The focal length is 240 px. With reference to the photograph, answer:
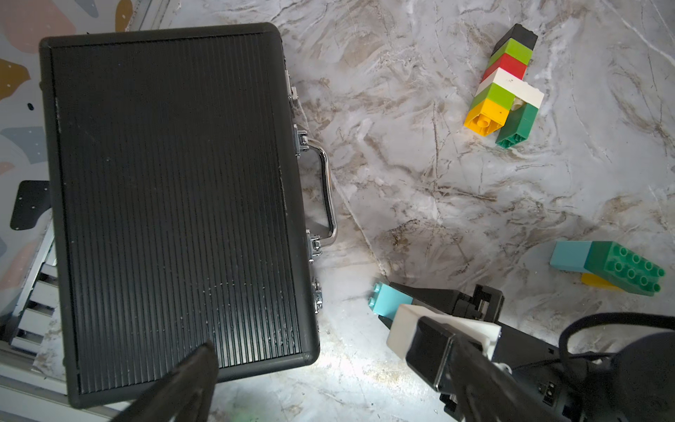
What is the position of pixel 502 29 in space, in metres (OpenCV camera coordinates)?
(0.227, -0.240, 0.319)

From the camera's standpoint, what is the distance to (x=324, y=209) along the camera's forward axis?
279mm

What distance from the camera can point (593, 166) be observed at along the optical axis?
1.048 ft

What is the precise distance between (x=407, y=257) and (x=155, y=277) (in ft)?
0.83

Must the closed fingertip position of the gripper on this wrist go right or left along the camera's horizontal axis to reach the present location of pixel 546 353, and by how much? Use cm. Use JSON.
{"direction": "right", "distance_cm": 16.5}

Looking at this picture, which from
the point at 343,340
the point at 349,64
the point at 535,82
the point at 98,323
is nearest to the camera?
the point at 98,323

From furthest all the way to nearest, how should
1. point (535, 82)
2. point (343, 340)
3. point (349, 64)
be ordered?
1. point (535, 82)
2. point (349, 64)
3. point (343, 340)

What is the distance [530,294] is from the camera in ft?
0.98

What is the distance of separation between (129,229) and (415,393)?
0.33m

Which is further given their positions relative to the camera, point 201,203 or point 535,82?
point 535,82

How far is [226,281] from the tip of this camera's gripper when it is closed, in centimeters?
13.9

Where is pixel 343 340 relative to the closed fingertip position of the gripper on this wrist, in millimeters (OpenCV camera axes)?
(11, 79, 176)

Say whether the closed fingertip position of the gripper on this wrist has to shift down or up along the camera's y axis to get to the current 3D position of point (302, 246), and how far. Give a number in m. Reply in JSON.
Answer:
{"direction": "up", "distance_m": 0.027}

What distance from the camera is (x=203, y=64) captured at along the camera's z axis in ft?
0.69

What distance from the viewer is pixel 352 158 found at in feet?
0.94

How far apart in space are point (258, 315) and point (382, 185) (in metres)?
0.19

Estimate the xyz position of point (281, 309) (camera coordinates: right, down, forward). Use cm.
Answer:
(-4.4, 7.2, 20.4)

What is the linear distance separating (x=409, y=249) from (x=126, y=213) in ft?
0.92

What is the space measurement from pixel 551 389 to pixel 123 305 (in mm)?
327

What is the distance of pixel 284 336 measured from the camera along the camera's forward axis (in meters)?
0.20

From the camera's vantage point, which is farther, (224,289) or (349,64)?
(349,64)

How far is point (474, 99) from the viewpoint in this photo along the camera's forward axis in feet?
1.00

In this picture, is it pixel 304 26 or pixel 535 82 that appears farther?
pixel 535 82

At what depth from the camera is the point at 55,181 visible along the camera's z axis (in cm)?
19.3

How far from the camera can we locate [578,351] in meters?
0.30

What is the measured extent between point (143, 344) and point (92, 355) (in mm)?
38

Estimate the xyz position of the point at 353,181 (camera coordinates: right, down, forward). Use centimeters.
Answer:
(2.4, -4.2, 28.4)
